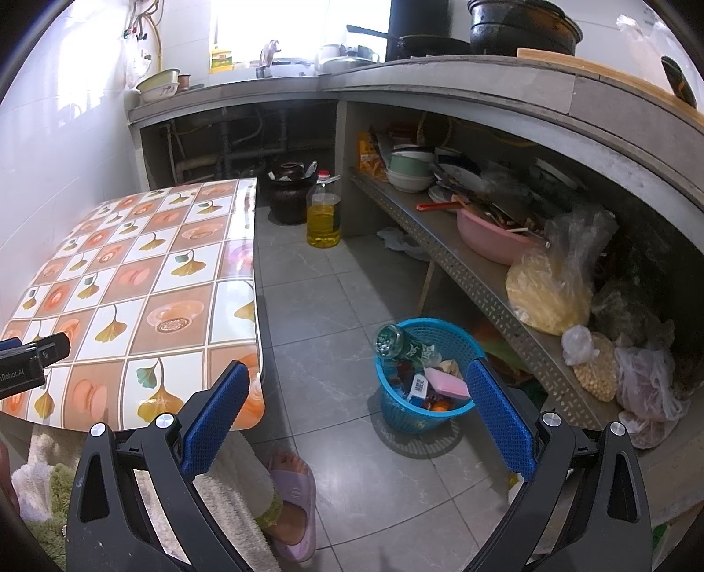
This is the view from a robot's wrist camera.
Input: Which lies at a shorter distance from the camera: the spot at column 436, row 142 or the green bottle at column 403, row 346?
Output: Closer: the green bottle at column 403, row 346
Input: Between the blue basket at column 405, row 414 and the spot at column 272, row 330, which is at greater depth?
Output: Farther: the spot at column 272, row 330
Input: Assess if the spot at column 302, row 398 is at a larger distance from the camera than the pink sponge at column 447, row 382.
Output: yes
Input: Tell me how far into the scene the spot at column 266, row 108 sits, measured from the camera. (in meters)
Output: Depth: 1.069 meters.
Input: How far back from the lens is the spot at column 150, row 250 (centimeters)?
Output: Roughly 32.3 centimeters.
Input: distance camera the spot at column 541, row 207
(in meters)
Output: 0.566 meters from the camera.
